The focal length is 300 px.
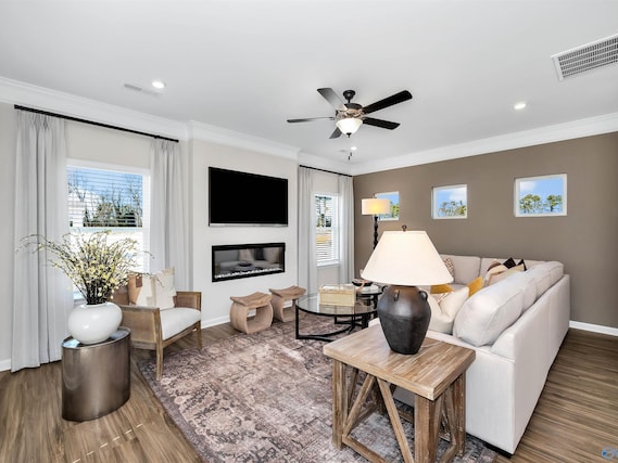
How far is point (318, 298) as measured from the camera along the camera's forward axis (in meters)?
3.60

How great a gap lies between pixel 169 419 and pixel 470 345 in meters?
2.11

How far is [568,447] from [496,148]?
411 centimetres

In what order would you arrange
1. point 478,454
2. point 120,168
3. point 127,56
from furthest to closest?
point 120,168, point 127,56, point 478,454

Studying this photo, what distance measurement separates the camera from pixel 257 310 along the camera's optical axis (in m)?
4.13

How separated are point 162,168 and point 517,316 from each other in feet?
12.9

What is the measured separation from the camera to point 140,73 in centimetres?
267

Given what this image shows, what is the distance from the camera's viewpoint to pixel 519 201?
4.67 m

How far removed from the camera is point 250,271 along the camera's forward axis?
460cm

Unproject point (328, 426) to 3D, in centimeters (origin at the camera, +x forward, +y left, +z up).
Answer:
(203, -13, -133)

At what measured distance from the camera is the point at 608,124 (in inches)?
153

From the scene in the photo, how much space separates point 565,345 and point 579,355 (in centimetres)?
31

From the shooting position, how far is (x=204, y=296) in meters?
4.07

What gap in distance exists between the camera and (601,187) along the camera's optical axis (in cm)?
399

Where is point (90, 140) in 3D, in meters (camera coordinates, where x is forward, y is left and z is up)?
(3.24, 2.44, 1.02)

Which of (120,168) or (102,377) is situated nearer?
(102,377)

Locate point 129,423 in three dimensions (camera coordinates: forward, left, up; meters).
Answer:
(2.05, 1.26, -1.35)

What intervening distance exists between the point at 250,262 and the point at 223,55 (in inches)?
116

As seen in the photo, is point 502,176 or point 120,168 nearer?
point 120,168

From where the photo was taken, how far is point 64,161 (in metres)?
3.03

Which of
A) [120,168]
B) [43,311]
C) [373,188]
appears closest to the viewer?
[43,311]

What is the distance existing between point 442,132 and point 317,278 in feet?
10.9
